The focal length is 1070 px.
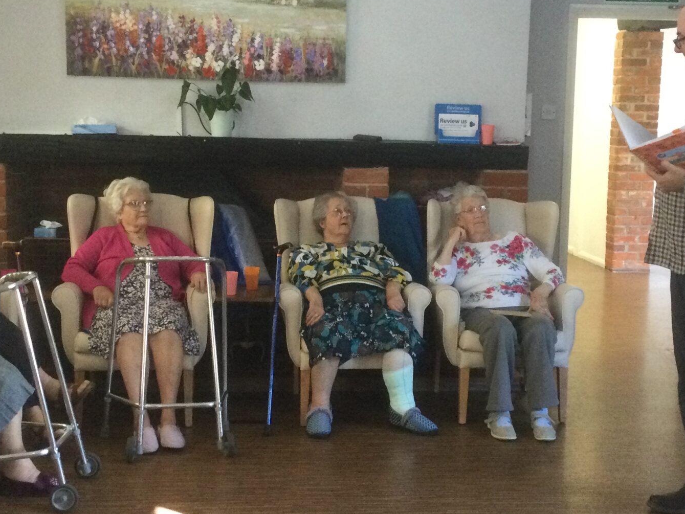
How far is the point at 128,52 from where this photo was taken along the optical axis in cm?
576

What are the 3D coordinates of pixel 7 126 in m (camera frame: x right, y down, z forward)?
(-1.79, -0.70, 5.77)

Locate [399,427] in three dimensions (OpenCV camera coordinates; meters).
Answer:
(0.24, 0.72, 4.54)

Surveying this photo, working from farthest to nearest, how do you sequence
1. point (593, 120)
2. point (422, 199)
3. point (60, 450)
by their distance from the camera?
point (593, 120) > point (422, 199) > point (60, 450)

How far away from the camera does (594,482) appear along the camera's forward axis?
153 inches

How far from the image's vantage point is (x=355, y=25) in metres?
5.90

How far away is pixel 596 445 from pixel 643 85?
5.49m

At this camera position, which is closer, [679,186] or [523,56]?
[679,186]

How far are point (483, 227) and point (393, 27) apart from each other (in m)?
1.63

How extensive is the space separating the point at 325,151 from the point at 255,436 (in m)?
1.76

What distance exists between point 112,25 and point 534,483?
11.1 feet

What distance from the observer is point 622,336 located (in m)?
6.49

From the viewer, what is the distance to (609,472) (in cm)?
399

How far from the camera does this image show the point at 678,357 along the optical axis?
3.45 meters

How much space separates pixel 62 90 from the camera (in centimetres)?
579

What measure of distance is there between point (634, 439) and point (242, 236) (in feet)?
6.87

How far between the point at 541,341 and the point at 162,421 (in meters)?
1.57

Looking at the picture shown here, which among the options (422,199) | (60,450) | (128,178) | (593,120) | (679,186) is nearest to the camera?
(679,186)

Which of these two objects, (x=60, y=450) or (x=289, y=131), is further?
(x=289, y=131)

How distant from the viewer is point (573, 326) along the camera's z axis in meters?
4.59

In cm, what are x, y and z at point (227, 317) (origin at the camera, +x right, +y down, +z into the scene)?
(-52, 28, 490)

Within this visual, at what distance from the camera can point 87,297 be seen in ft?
14.7

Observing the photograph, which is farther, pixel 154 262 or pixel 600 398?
pixel 600 398
